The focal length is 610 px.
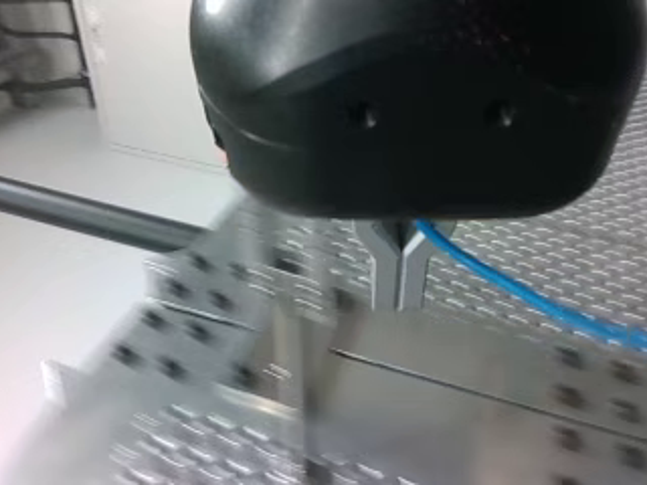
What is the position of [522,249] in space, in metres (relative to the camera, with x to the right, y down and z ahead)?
(0.148, 0.005, 0.450)

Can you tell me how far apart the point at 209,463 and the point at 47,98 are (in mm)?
2173

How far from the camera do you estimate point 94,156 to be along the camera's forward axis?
1912mm

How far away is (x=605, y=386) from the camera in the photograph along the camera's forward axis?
0.343 m

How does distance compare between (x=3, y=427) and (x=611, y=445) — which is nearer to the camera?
(x=611, y=445)

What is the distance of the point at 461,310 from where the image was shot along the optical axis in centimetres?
39.4

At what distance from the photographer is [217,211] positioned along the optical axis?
1.704m

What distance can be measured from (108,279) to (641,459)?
4.552ft

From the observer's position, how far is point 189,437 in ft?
1.019

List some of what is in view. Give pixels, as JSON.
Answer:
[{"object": "cable", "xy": [571, 322]}]

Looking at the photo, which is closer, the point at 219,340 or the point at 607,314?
the point at 219,340

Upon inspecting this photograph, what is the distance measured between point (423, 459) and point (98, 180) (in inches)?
66.06

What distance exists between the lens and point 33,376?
1273 millimetres

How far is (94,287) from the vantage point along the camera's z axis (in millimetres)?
1489

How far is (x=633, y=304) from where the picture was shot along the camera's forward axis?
0.403 m

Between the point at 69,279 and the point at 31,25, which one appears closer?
the point at 69,279

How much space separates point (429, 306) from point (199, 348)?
147 millimetres

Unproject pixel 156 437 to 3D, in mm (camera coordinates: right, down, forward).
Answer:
(-84, 98, 310)
